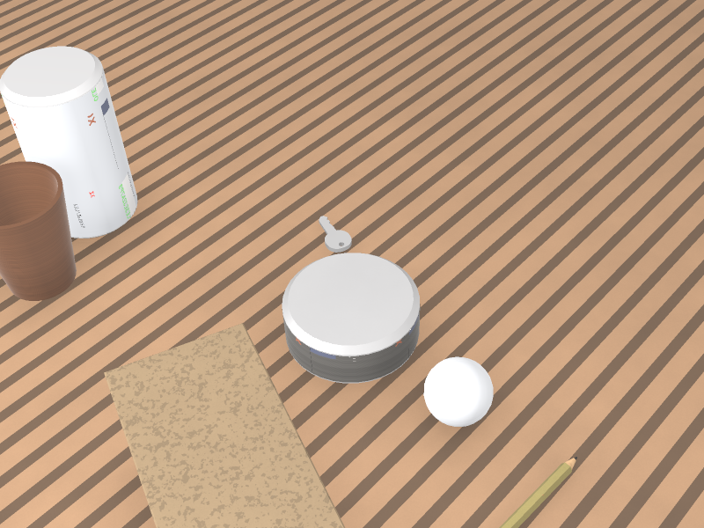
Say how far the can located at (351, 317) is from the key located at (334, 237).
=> around 4.3 inches
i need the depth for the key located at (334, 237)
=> around 25.5 inches
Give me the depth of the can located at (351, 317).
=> around 21.8 inches
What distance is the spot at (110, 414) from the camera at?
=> around 21.7 inches
